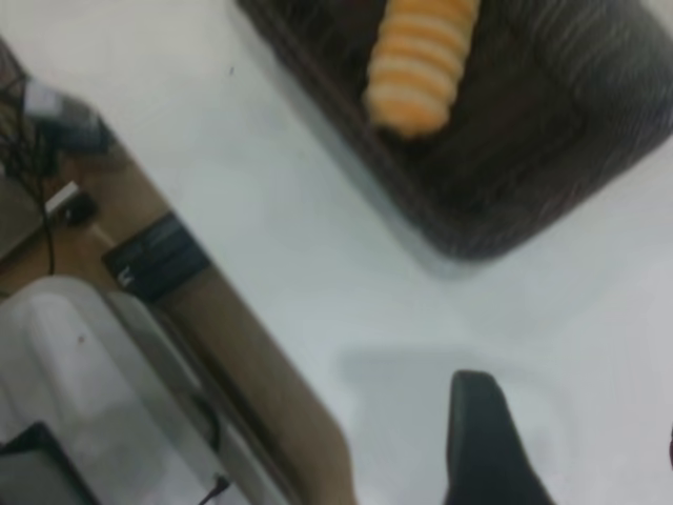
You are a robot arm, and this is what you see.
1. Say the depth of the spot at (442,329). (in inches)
Roughly 18.0 inches.
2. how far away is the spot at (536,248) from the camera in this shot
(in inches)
Roughly 18.2 inches.
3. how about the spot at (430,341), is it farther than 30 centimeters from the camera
Yes.
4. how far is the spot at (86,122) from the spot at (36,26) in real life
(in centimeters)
Roughly 92.3 centimeters.
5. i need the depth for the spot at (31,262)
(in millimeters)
Roughly 1394 millimeters.
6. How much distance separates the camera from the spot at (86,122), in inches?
Roughly 54.2 inches.
